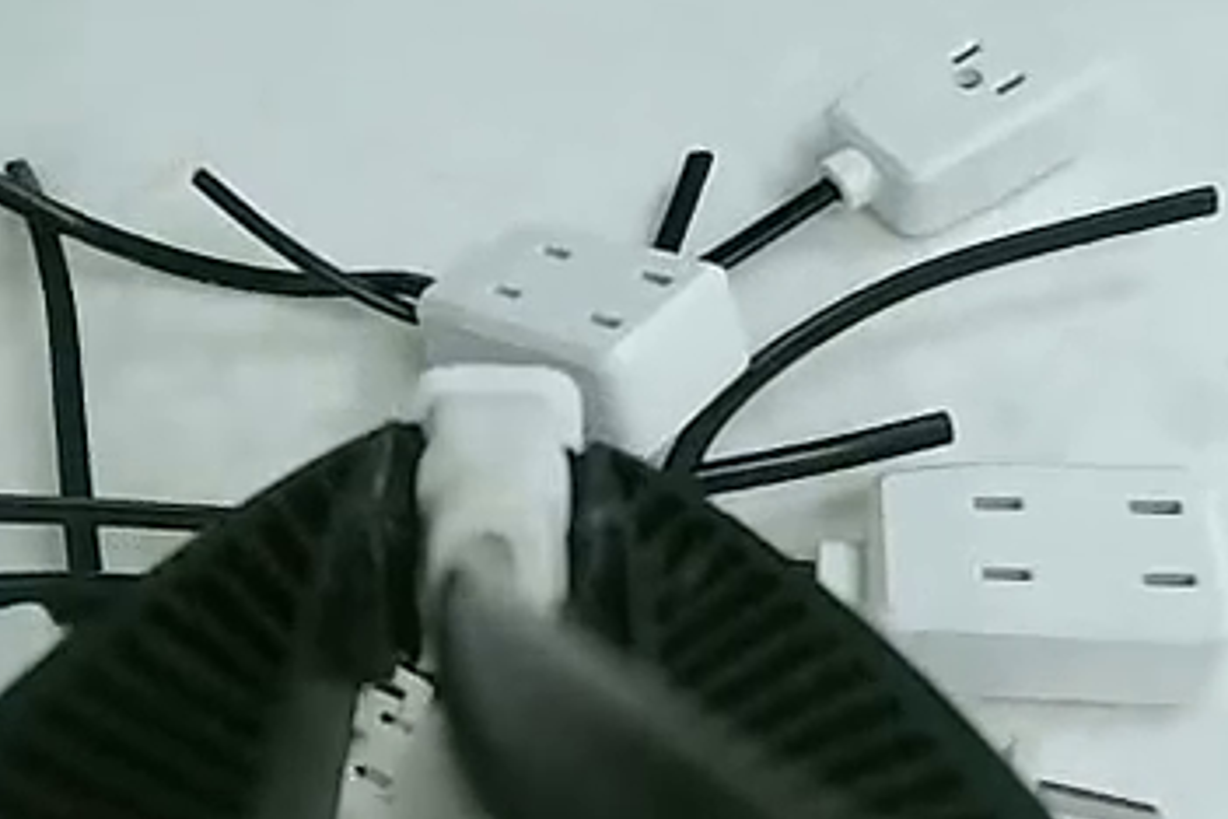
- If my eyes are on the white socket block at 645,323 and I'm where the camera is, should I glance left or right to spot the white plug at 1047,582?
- Right
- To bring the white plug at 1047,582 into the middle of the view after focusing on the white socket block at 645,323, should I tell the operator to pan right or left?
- Right
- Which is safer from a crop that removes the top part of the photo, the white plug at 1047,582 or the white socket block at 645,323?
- The white plug
